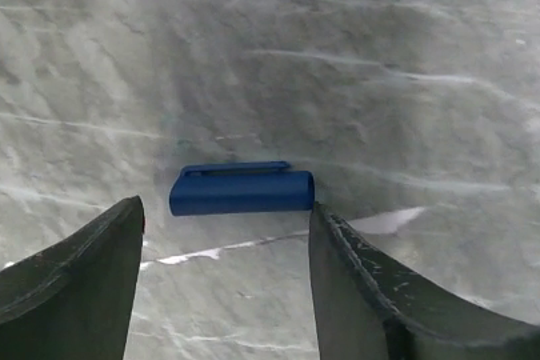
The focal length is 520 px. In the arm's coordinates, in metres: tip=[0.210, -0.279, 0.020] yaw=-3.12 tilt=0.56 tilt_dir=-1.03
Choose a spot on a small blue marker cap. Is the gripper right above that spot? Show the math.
Small blue marker cap: at (232, 188)
Going straight down, the gripper lands at: (227, 213)
Error right in the picture ≈ 0.001 m
Error up in the picture ≈ 0.008 m
Picture right, in the arm's axes = (cos(yaw), sin(yaw)) = (cos(-3.12), sin(-3.12)) = (-1.000, -0.022)
Picture up, in the arm's axes = (-sin(yaw), cos(yaw)) = (0.022, -1.000)
Move = error right × picture right + error up × picture up = 0.001 × (-1.000, -0.022) + 0.008 × (0.022, -1.000) = (-0.001, -0.008) m
New position = tip + move = (0.210, -0.279) + (-0.001, -0.008) = (0.209, -0.287) m
Distance to move = √((-0.001)² + (-0.008)²) = 0.008 m
Lined up (within 0.02 m)? 0.008 < 0.02, so yes
